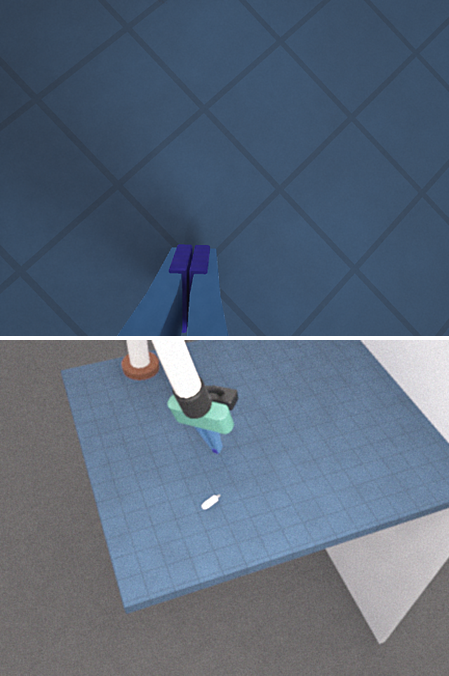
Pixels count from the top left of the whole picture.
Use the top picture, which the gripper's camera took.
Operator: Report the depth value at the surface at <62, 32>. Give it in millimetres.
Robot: 110 mm
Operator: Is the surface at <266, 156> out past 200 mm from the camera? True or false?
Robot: false
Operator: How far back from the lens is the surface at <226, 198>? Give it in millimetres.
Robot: 111 mm
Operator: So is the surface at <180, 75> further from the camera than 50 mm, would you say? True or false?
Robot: true
